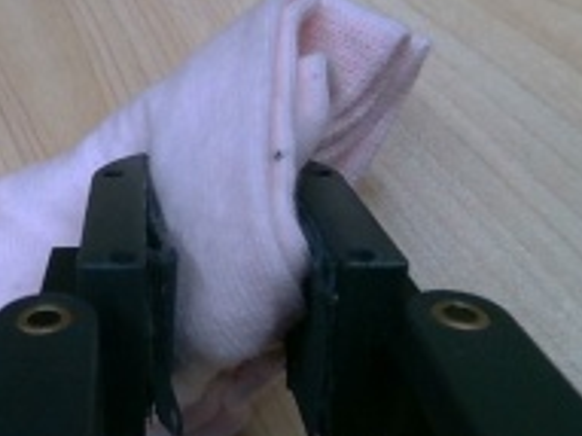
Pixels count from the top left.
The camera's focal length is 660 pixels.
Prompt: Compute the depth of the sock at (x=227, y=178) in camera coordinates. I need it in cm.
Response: Depth: 8.2 cm.

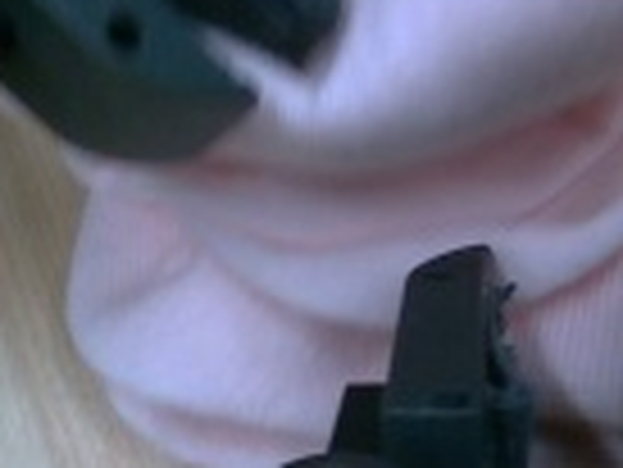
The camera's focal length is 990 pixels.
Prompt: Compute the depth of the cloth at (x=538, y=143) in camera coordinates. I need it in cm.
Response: Depth: 10.1 cm.

